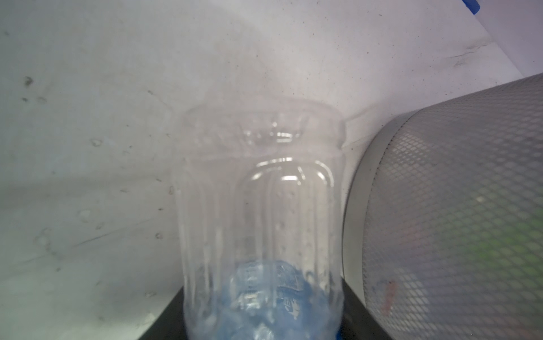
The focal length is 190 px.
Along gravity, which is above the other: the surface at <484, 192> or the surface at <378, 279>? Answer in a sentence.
The surface at <484, 192> is higher.
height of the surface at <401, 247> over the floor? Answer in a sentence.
It's 0.045 metres up.
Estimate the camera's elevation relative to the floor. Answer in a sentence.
The camera is at 0.109 metres.
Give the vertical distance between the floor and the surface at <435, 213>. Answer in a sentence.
It's 0.058 metres up.
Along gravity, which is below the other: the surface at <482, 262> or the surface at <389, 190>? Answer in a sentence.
The surface at <389, 190> is lower.
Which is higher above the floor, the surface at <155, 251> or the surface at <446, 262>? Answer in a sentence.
It's the surface at <446, 262>.
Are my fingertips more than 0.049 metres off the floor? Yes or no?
No.
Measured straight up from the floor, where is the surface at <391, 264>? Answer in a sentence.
Its height is 0.039 metres.
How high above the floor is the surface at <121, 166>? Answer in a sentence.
It's 0.000 metres up.
